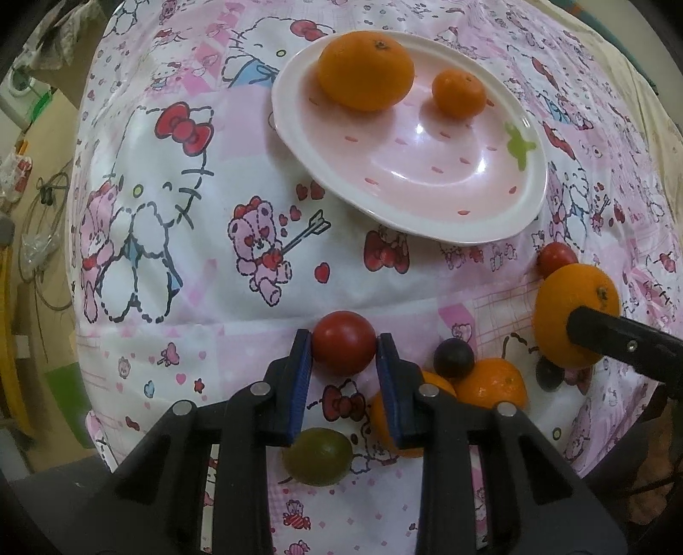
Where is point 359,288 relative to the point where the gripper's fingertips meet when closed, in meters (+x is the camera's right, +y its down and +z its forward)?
(0.009, -0.028, 0.001)

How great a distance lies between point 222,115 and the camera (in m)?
0.127

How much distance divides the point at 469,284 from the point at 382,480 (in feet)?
0.402

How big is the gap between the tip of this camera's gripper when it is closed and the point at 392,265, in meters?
0.047

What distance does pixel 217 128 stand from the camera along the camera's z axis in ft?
0.409

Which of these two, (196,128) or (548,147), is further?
(548,147)

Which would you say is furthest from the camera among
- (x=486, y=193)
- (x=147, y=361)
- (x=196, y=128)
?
(x=486, y=193)

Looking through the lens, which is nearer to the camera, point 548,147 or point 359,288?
point 359,288

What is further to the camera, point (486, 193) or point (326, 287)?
point (486, 193)

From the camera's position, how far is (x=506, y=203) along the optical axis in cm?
14.3

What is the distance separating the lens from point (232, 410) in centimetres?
6.5

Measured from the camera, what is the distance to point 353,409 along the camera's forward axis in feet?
0.395

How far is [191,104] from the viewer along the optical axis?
121 mm

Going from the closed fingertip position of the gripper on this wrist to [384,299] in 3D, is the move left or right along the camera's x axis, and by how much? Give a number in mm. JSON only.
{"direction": "right", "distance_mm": 21}

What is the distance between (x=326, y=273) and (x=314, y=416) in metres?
0.072

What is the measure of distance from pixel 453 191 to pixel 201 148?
0.156 m

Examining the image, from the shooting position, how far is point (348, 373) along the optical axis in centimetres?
11.2

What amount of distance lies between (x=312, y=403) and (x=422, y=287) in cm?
8.3

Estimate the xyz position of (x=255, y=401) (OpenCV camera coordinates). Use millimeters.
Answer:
(-27, 39, 71)

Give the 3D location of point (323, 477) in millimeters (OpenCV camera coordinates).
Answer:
(-8, 88, 89)

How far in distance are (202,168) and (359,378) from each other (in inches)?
5.44

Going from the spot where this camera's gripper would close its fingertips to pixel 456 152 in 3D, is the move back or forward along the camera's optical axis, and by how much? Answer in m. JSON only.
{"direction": "forward", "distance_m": 0.032}

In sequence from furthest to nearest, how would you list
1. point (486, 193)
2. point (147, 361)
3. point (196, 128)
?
point (486, 193)
point (196, 128)
point (147, 361)

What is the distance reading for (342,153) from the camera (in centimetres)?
14.7

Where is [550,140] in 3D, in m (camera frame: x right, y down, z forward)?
(0.199, -0.128, 0.169)

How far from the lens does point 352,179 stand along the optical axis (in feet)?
0.447

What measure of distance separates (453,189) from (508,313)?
88mm
